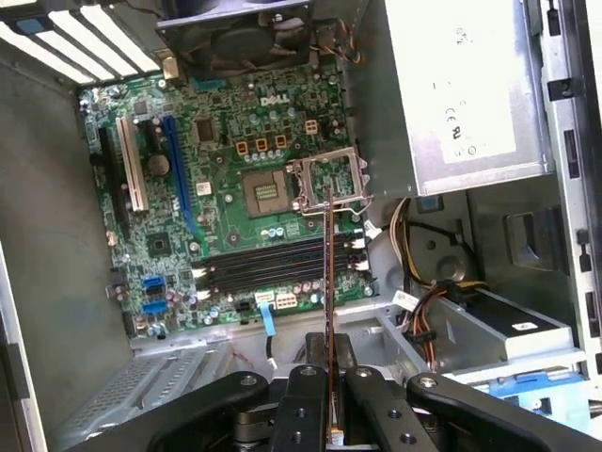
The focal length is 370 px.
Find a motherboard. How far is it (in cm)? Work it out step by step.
Position in the image: (216, 173)
Edges: (103, 213), (362, 175)
Span in the image = √((362 - 103)² + (213 - 175)²) = 262 px
Real span ≈ 24.7 cm
Depth = focal length · real span / span in the image = 370 · 24.7 / 262 = 34.9 cm
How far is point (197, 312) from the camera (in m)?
0.36
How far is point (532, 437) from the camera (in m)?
0.08
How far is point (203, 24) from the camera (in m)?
0.21
